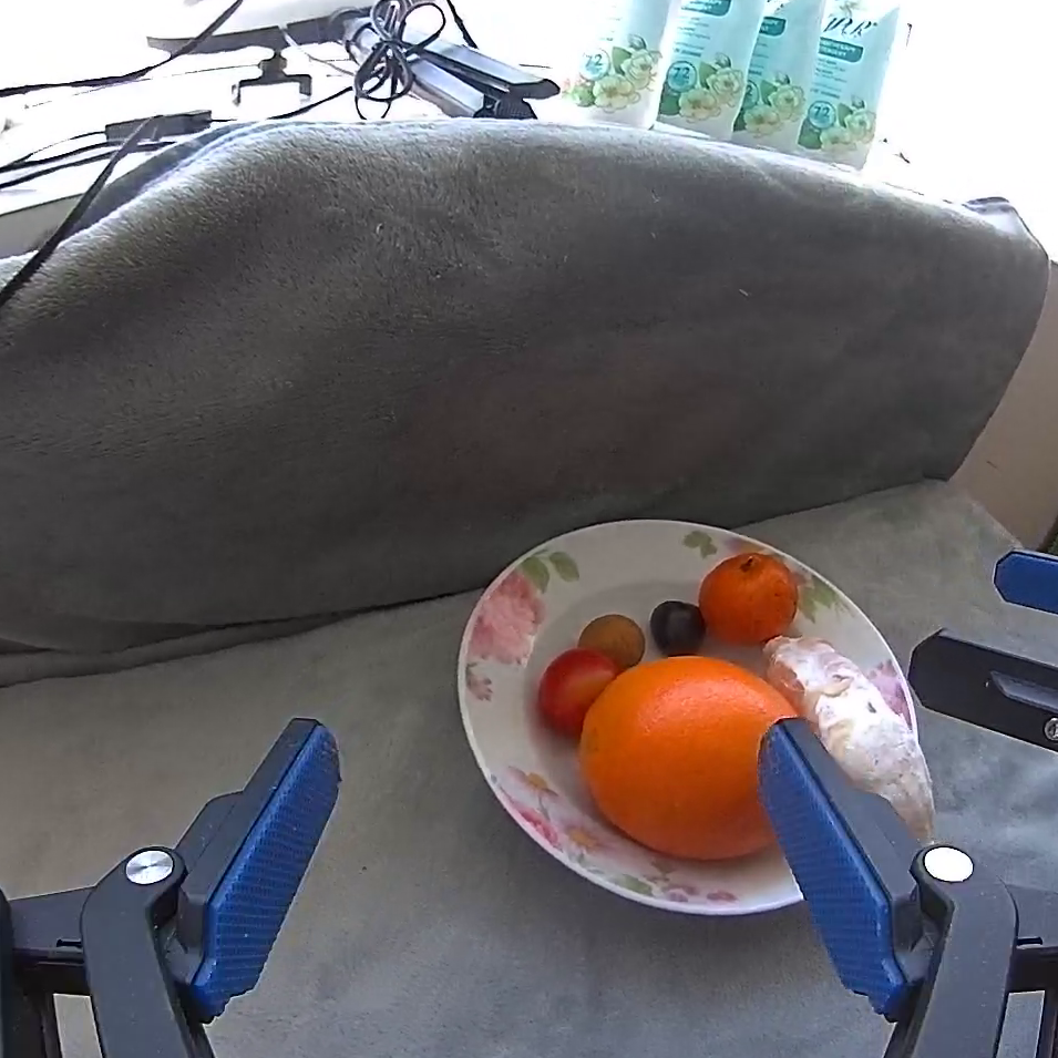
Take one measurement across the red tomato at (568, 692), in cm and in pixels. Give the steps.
Real size: about 3.2 cm
Opposite edges: (548, 726), (595, 651)
Size in pixels = sqrt((595 - 548)^2 + (726 - 651)^2) = 89 px
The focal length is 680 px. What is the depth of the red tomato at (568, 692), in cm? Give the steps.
Depth = focal length * real size / size in pixels = 680 * 3.2 / 89 = 24.4 cm
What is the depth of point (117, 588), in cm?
22.2
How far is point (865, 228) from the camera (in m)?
0.262
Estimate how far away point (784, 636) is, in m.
0.270
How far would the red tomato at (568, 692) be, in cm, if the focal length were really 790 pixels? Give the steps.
Depth = focal length * real size / size in pixels = 790 * 3.2 / 89 = 28.4 cm
